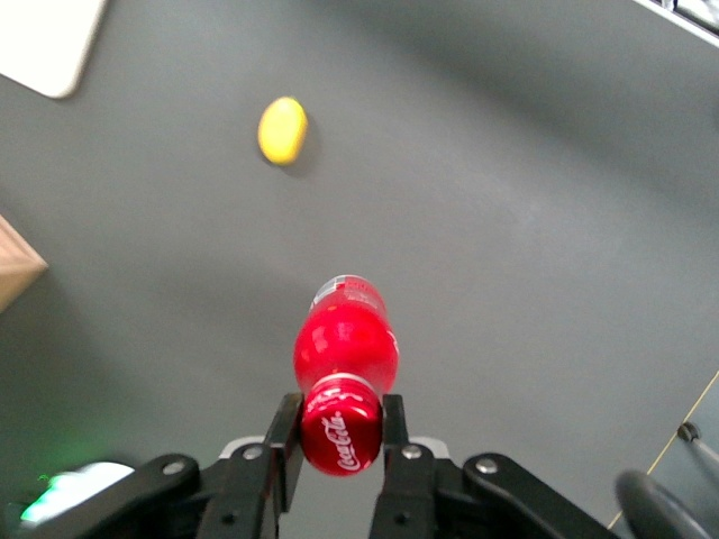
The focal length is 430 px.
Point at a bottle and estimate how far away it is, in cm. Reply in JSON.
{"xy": [345, 345], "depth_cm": 17.2}
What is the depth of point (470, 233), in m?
0.59
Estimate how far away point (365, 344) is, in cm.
17.4
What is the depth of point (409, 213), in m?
0.59
